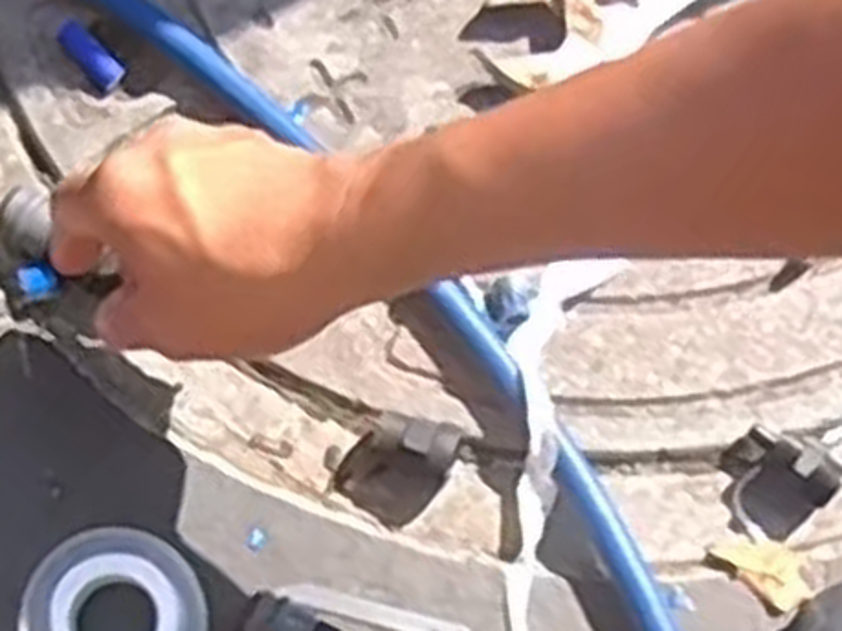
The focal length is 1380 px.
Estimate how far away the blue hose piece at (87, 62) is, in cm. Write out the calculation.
Edge pixels: (61, 24), (118, 88)
Actual size ≈ 3.8 cm
Apparent size = sqrt((118 - 61)^2 + (88 - 24)^2) = 86 px
Depth = focal length * actual size / apparent size = 1380 * 3.8 / 86 = 61.0 cm
